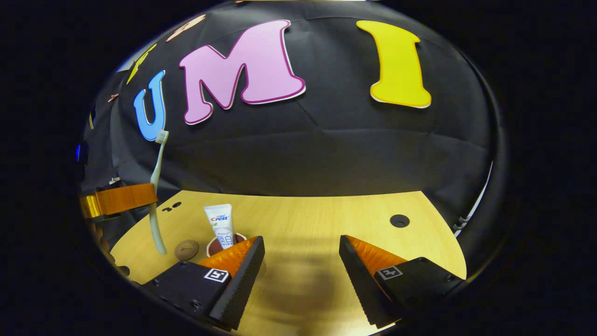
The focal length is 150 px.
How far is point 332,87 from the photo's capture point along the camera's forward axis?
26.8 cm

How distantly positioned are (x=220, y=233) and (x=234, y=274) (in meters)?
0.15

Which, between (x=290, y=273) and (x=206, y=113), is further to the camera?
(x=206, y=113)

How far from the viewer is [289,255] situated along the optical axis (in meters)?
0.25

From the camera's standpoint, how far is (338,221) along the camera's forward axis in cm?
32.8

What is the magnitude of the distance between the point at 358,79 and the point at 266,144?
0.29 meters

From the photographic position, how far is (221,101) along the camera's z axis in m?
0.31

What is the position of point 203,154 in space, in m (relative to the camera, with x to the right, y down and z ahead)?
(-0.322, -0.066, 0.429)

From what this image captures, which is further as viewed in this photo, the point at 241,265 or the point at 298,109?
the point at 298,109

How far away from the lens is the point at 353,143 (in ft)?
1.10

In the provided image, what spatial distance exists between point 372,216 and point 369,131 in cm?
22.7

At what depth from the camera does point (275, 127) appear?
344mm

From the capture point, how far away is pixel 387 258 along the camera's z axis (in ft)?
0.26

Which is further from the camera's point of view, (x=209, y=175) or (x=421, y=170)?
(x=209, y=175)

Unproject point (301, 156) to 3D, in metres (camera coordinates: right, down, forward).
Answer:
(0.007, -0.044, 0.380)

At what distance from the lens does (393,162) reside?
33.3 centimetres

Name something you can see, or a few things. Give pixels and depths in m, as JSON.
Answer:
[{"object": "small brown cup", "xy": [213, 246], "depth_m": 0.196}, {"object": "round brown coaster", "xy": [186, 249], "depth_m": 0.258}, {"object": "wooden desktop", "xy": [317, 219], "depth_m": 0.347}]

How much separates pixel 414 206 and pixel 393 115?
26.9 centimetres
